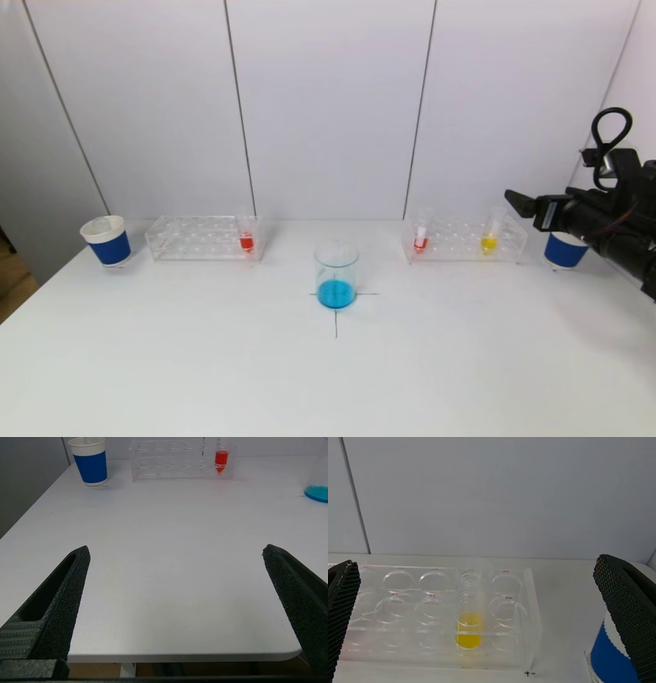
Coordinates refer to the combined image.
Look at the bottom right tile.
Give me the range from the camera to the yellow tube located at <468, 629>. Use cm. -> 28.3 centimetres
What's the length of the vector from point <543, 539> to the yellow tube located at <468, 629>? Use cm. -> 19.9 centimetres
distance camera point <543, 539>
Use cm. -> 43.6 centimetres
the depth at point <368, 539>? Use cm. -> 41.6 centimetres
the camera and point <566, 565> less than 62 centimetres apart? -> Yes
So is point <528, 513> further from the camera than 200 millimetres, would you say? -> Yes
